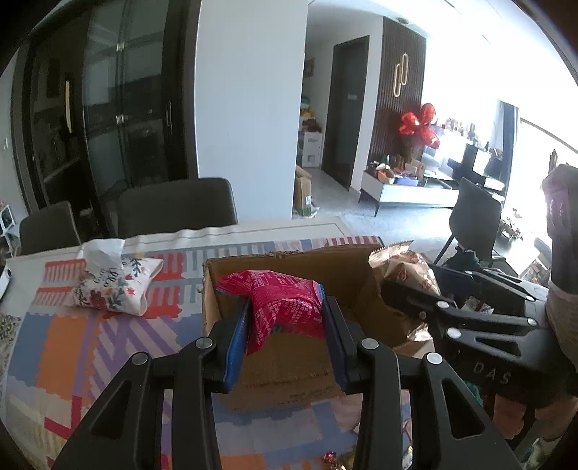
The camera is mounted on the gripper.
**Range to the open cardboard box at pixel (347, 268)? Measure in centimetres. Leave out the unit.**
29.6

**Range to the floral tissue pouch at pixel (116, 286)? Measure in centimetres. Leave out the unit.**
30.4

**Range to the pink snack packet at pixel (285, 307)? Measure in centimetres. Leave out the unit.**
11.1

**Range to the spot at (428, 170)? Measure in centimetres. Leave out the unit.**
237.2

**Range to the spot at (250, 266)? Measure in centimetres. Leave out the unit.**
25.3

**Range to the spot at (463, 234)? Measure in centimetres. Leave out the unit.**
111.0

